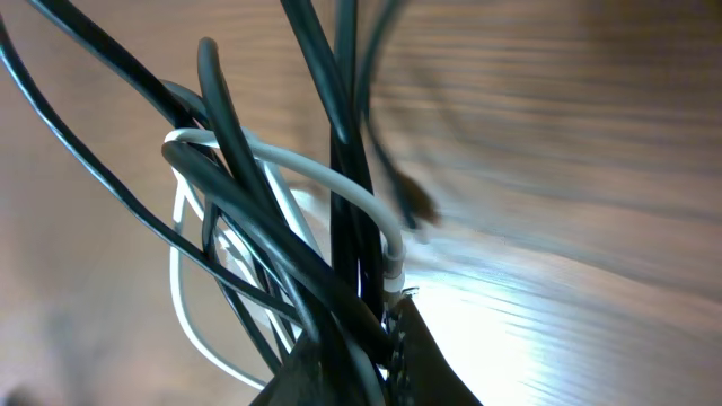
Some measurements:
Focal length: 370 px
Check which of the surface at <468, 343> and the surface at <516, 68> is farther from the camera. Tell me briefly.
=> The more distant is the surface at <468, 343>.
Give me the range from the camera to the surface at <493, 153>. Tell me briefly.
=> The camera is 6.8 in from the surface at <493, 153>.
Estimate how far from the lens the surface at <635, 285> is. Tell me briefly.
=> I'd estimate 6.1 in.
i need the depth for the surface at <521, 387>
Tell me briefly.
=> The camera is 7.2 in from the surface at <521, 387>.
